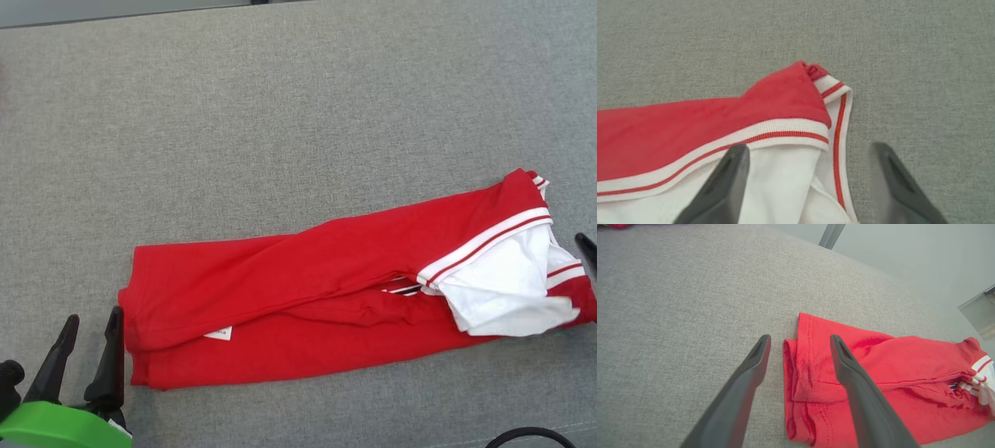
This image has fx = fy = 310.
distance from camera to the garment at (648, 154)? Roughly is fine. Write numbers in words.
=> Eight inches.
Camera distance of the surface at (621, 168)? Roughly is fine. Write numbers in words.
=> Eight inches.
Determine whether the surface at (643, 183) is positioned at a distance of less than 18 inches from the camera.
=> Yes.
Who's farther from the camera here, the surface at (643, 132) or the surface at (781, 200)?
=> The surface at (643, 132).
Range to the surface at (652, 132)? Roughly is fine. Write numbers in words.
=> Eight inches.
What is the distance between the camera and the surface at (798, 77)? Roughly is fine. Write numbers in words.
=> Eight inches.
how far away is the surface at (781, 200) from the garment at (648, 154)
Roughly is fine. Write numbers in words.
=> Four inches.
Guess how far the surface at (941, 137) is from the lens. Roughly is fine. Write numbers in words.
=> Seven inches.
